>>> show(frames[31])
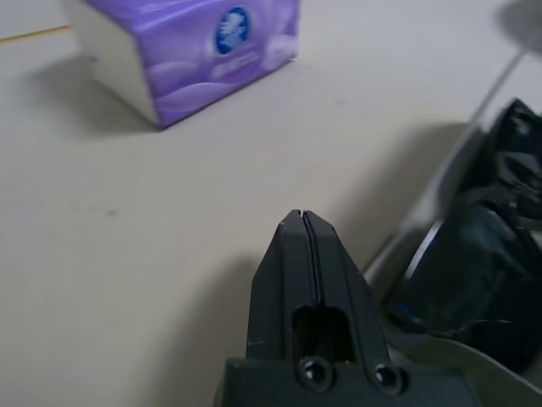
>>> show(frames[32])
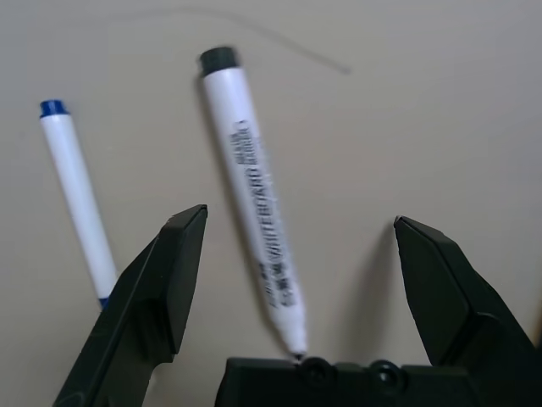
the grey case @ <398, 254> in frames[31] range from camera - 5.9 inches
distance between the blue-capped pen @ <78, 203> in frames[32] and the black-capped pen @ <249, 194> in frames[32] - 2.9 inches
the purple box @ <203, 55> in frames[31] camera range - 7.5 inches
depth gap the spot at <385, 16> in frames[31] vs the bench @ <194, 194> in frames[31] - 5.3 inches
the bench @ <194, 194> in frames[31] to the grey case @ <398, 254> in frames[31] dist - 4.1 inches
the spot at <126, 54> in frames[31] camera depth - 6.8 inches
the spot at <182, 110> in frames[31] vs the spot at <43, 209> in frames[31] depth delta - 1.3 inches
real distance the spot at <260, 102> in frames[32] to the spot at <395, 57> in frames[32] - 2.4 inches
